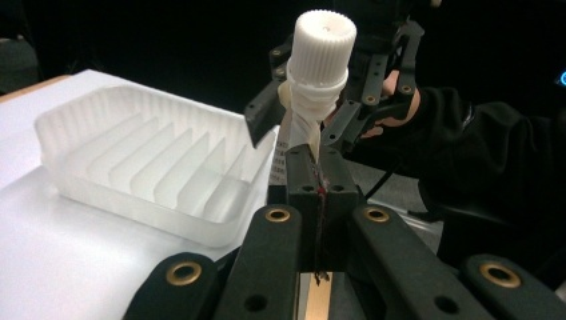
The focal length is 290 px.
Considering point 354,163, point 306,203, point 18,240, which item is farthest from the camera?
point 354,163

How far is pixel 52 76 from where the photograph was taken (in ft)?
4.621

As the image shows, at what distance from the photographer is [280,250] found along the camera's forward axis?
0.197 feet

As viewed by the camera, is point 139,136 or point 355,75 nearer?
point 355,75

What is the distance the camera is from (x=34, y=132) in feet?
1.332

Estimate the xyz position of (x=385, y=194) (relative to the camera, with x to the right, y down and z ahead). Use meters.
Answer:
(0.537, 0.177, 1.524)

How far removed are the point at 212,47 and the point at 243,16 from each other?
18.7 cm

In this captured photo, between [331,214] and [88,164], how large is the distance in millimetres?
308

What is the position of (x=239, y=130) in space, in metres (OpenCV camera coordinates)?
(-0.057, -0.040, 0.380)

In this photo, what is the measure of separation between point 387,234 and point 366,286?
1.5 centimetres

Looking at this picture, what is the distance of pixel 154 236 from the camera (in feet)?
1.031

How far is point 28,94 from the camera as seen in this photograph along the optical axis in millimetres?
477

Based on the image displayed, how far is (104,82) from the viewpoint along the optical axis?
0.563 m

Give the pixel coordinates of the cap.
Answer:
[325,42]

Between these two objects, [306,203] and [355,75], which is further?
[355,75]

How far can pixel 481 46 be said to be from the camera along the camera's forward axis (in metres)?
1.026

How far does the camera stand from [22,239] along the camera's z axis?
0.925 ft

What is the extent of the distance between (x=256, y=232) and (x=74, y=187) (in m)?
0.324
